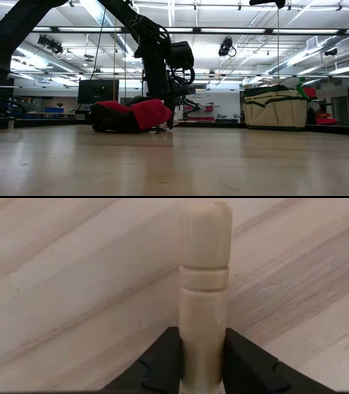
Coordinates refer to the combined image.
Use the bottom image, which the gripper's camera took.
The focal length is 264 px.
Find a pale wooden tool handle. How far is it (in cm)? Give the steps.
Pixel: (204, 311)
Endpoints: (178, 320), (225, 321)
Apparent size = √((225 - 178)² + (321 - 320)²) = 47 px
Actual size ≈ 1.7 cm
Depth = focal length · actual size / apparent size = 264 · 1.7 / 47 = 9.5 cm
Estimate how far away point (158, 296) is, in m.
0.11
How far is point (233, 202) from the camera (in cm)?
10.9
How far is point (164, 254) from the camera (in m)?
0.11
